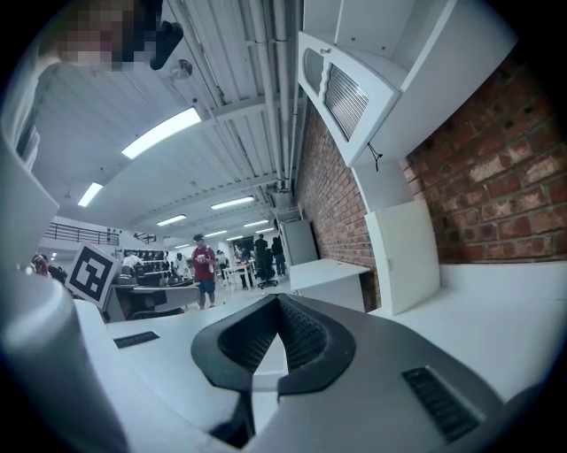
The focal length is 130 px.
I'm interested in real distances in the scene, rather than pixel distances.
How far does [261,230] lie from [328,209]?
2375mm

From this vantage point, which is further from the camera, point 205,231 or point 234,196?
point 205,231

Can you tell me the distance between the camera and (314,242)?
7.779 ft

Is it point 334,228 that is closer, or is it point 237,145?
point 334,228

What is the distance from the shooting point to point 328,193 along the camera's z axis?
55.53 inches

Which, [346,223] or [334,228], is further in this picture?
[334,228]

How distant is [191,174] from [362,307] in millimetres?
3283

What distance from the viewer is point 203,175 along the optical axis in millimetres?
2408

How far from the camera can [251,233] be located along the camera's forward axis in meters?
3.585

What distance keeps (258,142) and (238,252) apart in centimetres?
272.2

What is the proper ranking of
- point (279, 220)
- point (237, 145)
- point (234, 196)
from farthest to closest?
1. point (234, 196)
2. point (279, 220)
3. point (237, 145)

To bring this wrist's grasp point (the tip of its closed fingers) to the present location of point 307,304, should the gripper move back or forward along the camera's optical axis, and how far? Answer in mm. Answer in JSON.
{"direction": "back", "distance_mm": 23}

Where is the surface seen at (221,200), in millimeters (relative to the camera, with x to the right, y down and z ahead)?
(-1618, -701, 3234)

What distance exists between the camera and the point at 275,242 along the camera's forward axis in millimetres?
3623

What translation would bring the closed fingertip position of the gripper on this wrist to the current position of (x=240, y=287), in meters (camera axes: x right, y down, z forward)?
(-1.261, 1.701, 3.534)

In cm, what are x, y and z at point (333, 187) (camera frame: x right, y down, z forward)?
(49.0, -39.8, 124.3)

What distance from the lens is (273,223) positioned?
11.805 feet

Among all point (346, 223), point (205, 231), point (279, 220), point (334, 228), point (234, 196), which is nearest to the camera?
point (346, 223)

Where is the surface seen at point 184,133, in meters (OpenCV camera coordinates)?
(-1.316, -1.258, 1.317)

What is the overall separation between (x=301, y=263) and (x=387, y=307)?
2.016 m

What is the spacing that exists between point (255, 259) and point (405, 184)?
3468 millimetres

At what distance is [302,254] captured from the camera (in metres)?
2.313

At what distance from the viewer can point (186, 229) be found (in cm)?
359.9

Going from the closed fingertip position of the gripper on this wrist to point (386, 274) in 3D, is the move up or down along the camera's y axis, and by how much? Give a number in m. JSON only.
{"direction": "down", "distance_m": 0.080}

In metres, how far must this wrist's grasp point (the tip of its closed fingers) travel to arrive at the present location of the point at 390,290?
0.381

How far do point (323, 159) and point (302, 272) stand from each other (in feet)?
3.999

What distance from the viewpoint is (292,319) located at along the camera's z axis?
0.081 metres
